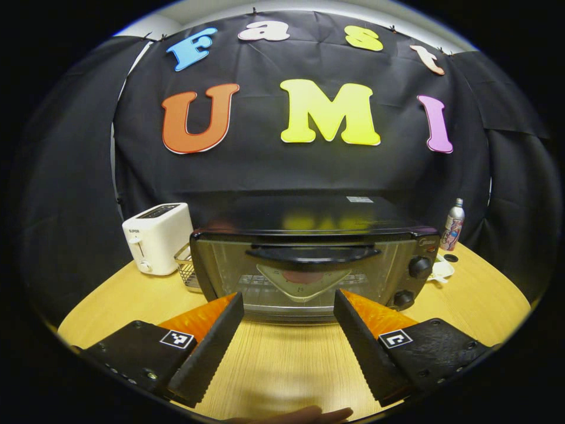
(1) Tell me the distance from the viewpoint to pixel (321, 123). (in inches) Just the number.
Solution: 20.6
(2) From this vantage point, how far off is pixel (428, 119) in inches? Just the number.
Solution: 18.2
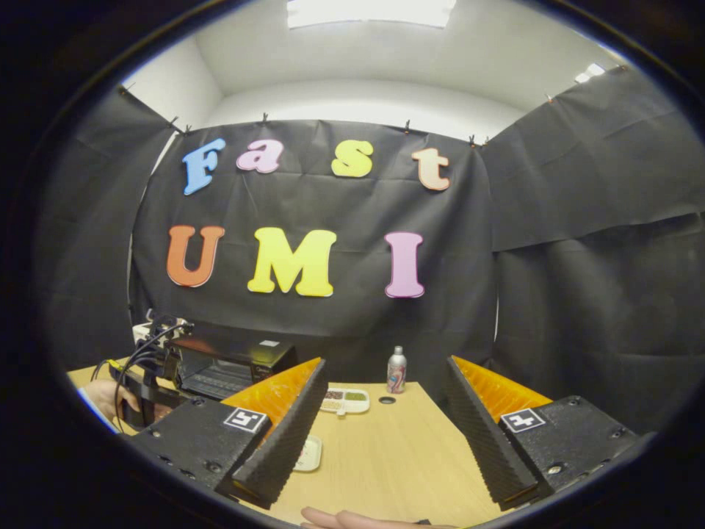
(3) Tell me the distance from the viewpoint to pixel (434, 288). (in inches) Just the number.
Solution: 36.8
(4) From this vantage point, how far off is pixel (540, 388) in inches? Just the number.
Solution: 20.5
